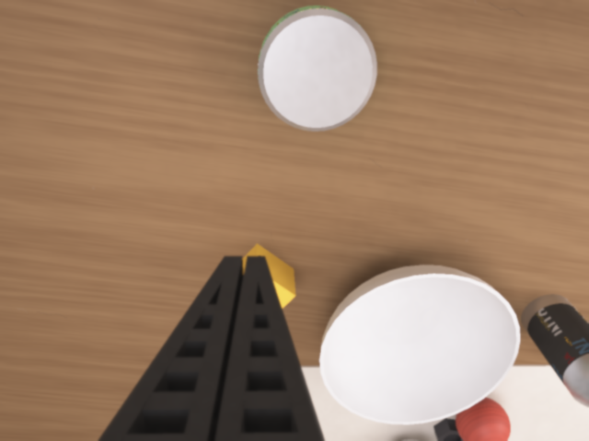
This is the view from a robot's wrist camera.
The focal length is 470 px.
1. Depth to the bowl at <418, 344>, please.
As far as I can tell, the bowl at <418, 344> is 19.6 inches from the camera.
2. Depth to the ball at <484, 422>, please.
The ball at <484, 422> lies at roughly 19.7 inches from the camera.
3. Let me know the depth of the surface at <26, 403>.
The range from the camera to the surface at <26, 403> is 20.5 inches.
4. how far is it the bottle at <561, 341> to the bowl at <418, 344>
The real-world distance between the bottle at <561, 341> and the bowl at <418, 344> is approximately 5.2 inches.
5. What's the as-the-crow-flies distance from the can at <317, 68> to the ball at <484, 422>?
distance from the can at <317, 68> to the ball at <484, 422> is roughly 16.0 inches
